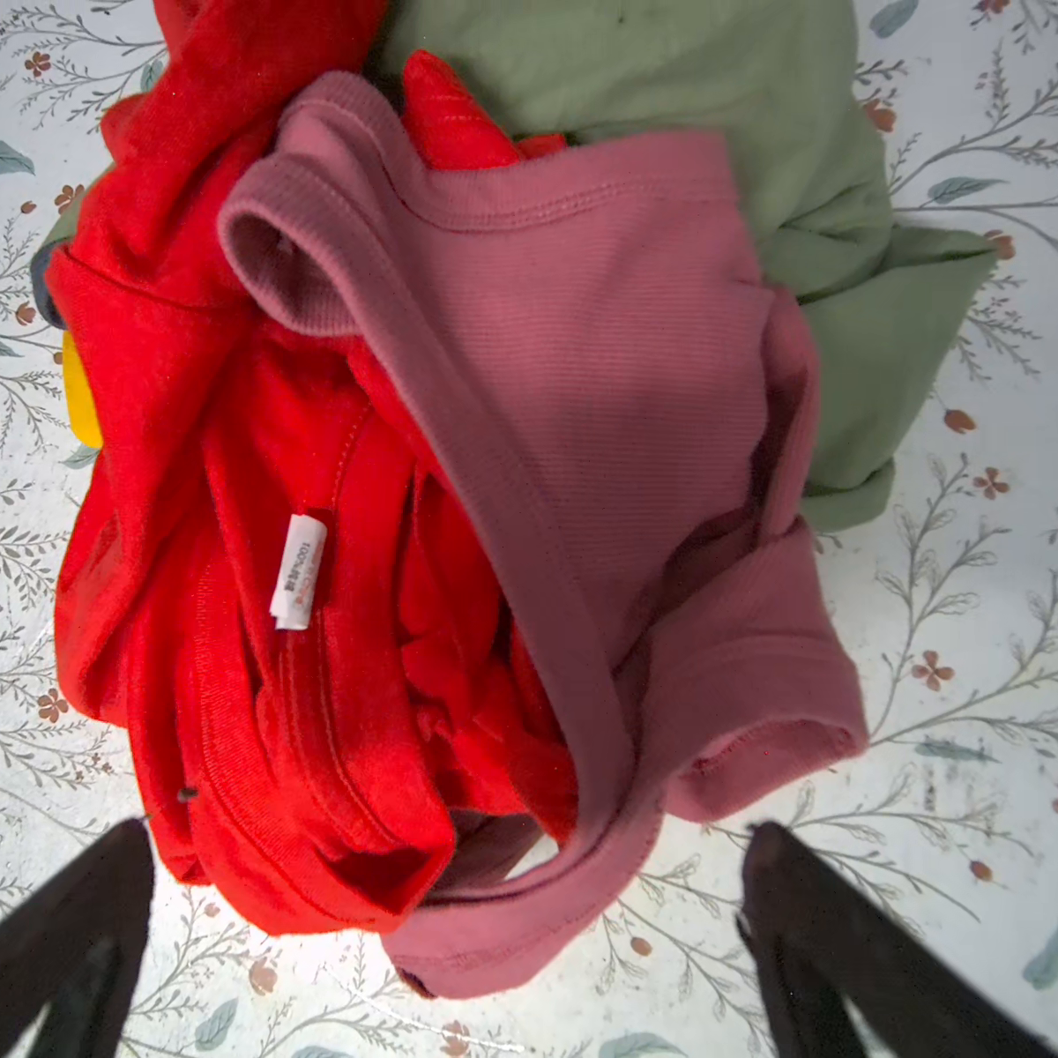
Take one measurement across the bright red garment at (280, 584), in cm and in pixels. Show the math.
Physical span ≈ 20.8 cm
Opposite edges: (158, 84), (365, 927)
Apparent span = √((365 - 158)² + (927 - 84)²) = 868 px
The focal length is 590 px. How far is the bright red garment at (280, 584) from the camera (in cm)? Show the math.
Depth = focal length · physical span / apparent span = 590 · 20.8 / 868 = 14.1 cm
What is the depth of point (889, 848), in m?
0.227
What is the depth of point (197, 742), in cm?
18.4
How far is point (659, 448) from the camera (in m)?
0.156
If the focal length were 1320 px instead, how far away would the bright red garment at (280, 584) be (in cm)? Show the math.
Depth = focal length · physical span / apparent span = 1320 · 20.8 / 868 = 31.6 cm
